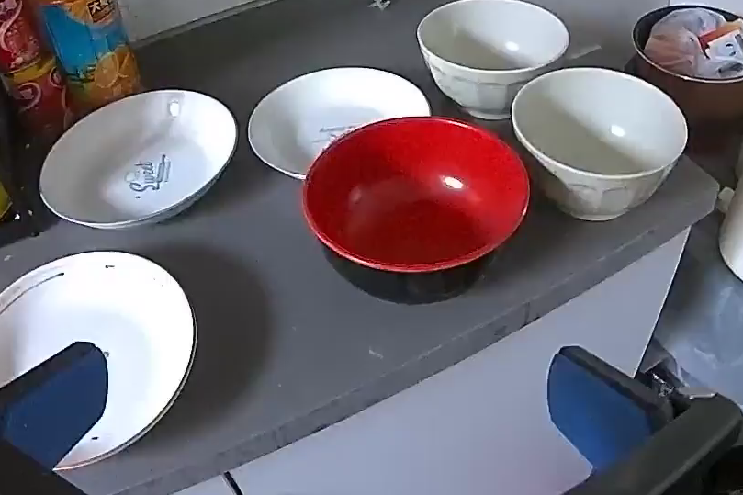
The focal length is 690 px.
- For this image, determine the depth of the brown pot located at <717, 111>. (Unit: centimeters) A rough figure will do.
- 90 cm.
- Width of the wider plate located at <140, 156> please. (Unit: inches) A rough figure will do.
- 8 in.
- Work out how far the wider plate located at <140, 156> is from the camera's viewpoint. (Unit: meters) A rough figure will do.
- 0.69 m.
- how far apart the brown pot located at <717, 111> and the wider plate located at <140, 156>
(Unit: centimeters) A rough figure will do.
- 80 cm.
